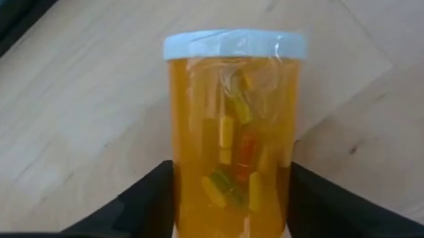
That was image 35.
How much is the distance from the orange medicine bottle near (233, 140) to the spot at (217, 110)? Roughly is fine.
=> 1 centimeter.
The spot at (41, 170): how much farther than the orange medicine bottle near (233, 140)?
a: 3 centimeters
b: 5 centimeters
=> b
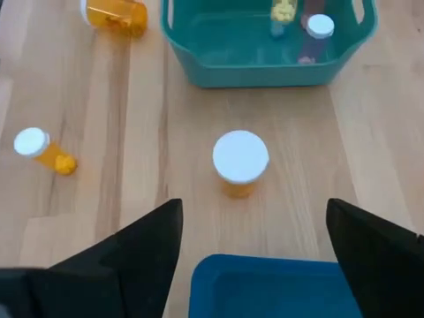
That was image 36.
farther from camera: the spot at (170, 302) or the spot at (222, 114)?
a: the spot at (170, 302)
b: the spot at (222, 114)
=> b
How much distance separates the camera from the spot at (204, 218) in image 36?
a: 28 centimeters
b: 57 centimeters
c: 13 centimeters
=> a
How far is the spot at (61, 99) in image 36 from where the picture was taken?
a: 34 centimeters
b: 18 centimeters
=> a
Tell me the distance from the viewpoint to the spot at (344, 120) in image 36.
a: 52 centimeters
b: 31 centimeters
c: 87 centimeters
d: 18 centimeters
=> b
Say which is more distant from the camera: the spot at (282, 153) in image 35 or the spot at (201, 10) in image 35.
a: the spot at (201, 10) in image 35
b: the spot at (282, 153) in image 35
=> a
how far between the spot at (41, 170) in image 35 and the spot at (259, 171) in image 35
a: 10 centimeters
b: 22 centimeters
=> a
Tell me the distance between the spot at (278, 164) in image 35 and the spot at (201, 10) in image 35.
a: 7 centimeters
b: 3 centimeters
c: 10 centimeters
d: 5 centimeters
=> a
